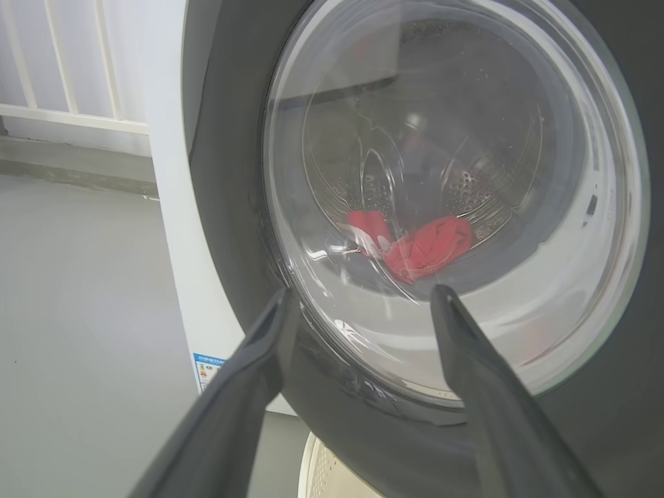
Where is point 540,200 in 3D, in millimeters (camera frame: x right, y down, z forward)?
(224, -51, 338)

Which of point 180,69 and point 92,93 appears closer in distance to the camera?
point 180,69

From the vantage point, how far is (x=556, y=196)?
32.6 centimetres

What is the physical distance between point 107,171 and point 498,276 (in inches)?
49.12

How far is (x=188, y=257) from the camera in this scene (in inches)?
17.39

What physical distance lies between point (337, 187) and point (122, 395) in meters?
0.544

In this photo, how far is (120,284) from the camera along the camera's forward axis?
882mm

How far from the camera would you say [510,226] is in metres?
0.369

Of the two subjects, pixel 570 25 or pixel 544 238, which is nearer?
pixel 570 25

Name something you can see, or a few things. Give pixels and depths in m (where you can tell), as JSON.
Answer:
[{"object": "perforated steel drum", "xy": [476, 187]}, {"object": "bright red clothes", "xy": [428, 245], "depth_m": 0.426}]

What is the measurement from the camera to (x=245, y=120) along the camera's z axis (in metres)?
0.324

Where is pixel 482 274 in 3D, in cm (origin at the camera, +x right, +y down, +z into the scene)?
(18.3, 3.2, 39.2)

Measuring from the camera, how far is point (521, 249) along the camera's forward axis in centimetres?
36.4

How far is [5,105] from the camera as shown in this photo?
3.540 feet

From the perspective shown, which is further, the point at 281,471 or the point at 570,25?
the point at 281,471

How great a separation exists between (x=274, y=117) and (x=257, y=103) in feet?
0.087

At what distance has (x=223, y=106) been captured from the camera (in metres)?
0.308

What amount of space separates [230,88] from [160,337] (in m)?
0.619
